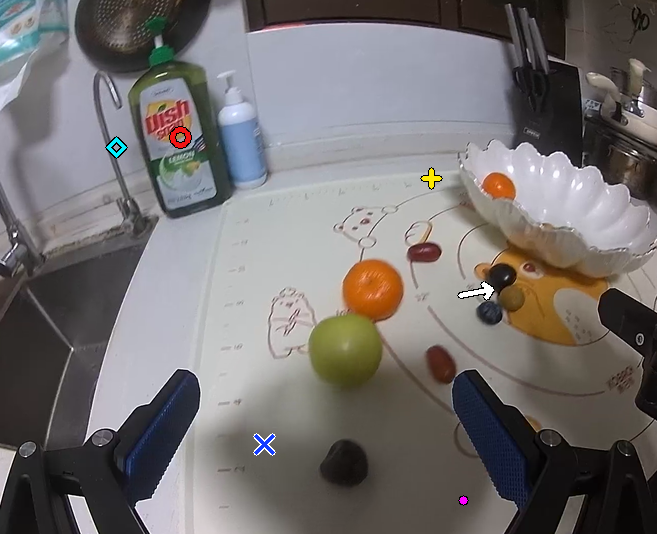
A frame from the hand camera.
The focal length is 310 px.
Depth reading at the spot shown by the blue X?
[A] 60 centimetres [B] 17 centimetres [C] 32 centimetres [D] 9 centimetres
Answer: B
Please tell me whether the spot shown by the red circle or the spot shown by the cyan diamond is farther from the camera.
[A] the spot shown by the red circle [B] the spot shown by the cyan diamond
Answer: B
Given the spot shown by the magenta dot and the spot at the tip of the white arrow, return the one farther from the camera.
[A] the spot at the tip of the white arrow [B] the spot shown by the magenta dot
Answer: A
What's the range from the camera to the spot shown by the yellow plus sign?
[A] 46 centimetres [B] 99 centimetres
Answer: A
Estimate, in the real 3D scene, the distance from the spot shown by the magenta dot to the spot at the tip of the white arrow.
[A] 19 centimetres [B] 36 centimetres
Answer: A
